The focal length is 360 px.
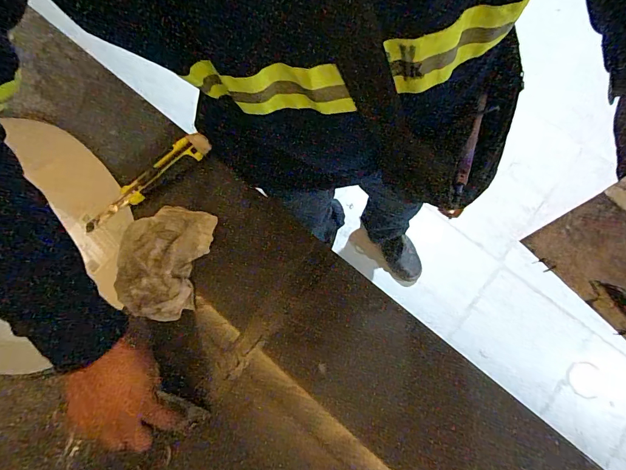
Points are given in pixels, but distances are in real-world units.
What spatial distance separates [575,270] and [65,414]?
57.5 cm

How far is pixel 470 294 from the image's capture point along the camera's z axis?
4.343 ft

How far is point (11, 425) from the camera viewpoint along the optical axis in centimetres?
45.0

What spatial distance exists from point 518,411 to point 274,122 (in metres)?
0.505

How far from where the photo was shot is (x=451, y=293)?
1.371 metres

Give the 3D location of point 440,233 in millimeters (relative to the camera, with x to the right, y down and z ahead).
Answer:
(528, -8, 1503)

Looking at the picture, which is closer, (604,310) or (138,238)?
(604,310)

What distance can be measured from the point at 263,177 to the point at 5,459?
0.466 meters

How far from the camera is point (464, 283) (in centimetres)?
136.0

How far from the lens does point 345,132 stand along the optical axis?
1.614ft

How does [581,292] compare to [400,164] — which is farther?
[400,164]

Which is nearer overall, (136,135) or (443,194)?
(443,194)

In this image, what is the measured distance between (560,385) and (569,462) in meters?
0.930

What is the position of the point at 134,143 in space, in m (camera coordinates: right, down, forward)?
(-0.280, -0.144, 0.570)

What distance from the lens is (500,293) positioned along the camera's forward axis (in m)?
1.267

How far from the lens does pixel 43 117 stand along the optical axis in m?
0.511

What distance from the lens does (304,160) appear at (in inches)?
20.31

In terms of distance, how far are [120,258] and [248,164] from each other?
0.737 feet

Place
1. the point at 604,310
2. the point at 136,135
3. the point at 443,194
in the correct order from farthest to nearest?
the point at 136,135, the point at 443,194, the point at 604,310

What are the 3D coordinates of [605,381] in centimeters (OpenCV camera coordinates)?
(91.5, 45.8, 113.5)

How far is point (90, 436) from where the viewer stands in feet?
1.489

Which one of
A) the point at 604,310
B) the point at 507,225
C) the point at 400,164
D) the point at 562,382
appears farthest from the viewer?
the point at 507,225

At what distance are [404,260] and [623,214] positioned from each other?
1025 millimetres
